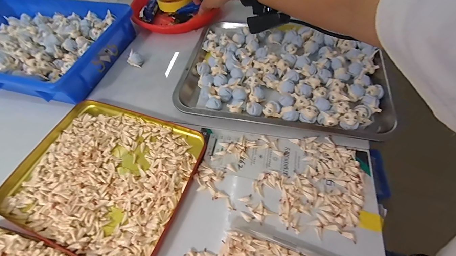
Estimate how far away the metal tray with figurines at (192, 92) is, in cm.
39.3
